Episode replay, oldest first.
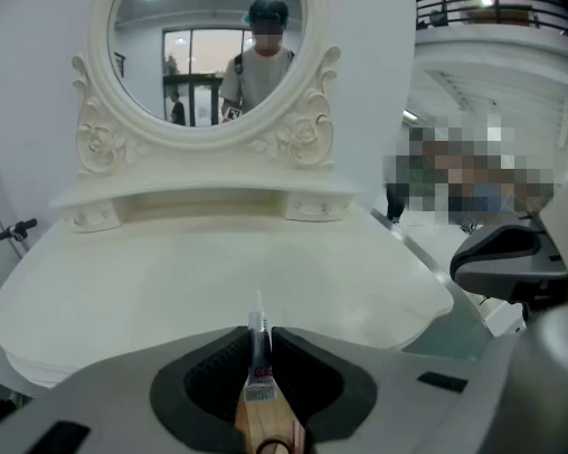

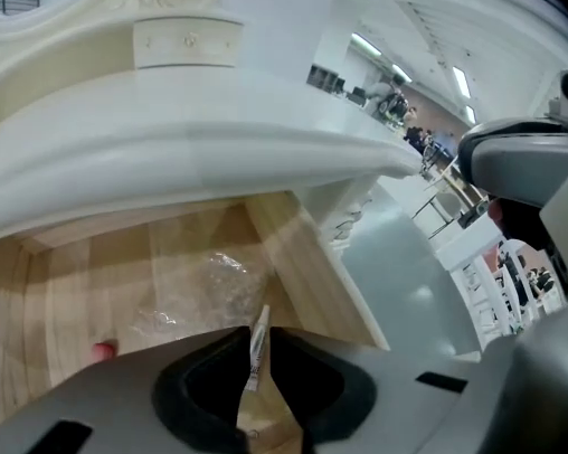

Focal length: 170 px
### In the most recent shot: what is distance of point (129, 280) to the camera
Approx. 12 centimeters

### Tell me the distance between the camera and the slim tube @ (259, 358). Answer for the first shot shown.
Approx. 9 centimeters

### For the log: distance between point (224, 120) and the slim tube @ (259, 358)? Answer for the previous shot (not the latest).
Approx. 45 centimeters

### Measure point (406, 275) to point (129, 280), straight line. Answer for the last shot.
Approx. 41 centimeters

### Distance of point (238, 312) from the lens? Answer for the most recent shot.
Approx. 14 centimeters

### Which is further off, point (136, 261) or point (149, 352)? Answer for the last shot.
Point (136, 261)

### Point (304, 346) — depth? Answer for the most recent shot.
Approx. 7 centimeters

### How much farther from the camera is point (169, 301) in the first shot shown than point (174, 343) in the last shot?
12 centimeters

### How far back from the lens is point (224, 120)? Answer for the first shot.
Approx. 35 centimeters

